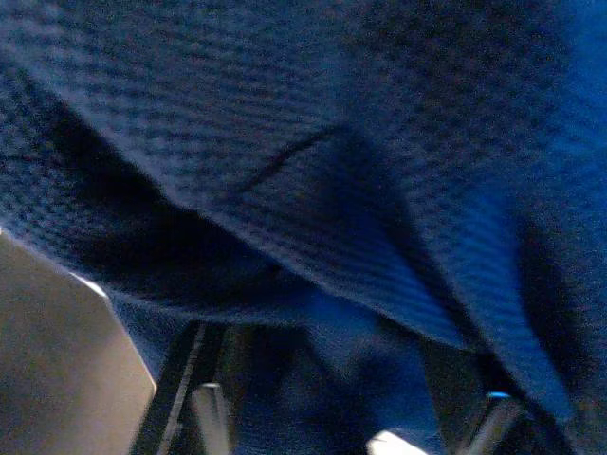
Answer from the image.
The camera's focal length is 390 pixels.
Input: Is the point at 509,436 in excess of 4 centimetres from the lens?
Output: yes
